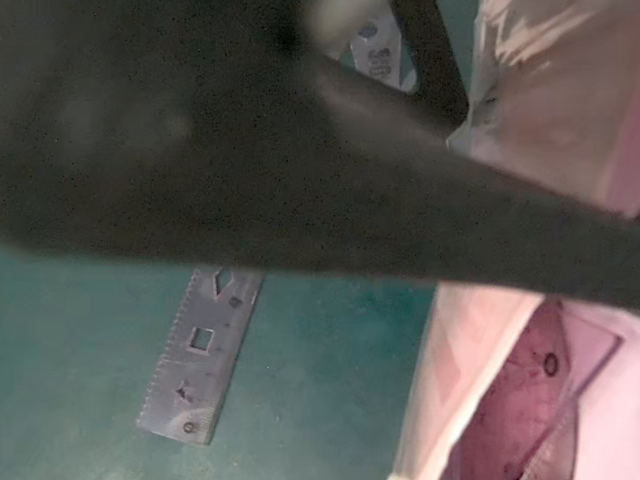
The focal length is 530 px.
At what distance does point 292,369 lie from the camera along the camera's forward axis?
221 millimetres

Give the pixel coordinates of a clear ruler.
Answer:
[200,351]

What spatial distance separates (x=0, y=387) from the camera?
9.74 inches

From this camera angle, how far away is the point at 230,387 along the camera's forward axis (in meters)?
0.223

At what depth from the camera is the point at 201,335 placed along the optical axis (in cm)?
23.5

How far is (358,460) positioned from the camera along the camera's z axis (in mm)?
201

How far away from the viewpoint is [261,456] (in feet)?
0.688

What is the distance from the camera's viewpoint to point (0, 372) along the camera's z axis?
0.251 meters
